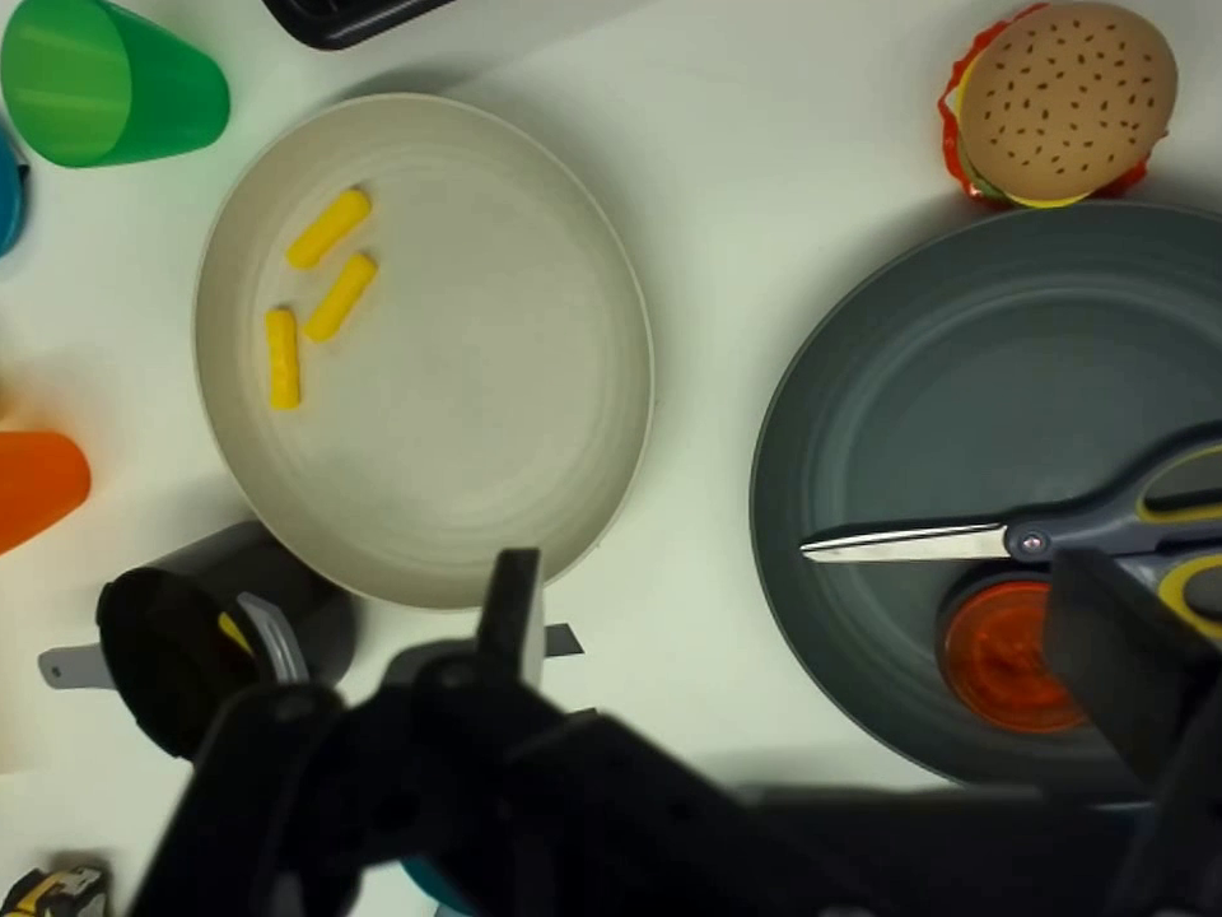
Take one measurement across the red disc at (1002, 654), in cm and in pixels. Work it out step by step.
Actual size ≈ 6.7 cm
Opposite edges: (985, 587), (1023, 733)
Size in the image = √((1023 − 985)² + (733 − 587)²) = 151 px
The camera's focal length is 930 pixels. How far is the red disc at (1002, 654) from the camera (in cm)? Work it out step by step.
Distance = focal length × actual size / size in the image = 930 × 6.7 / 151 = 41.3 cm
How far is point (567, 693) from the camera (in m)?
0.50
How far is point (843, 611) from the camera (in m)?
0.42
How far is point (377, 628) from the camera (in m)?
0.53
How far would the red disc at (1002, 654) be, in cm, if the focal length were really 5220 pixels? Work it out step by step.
Distance = focal length × actual size / size in the image = 5220 × 6.7 / 151 = 231.6 cm
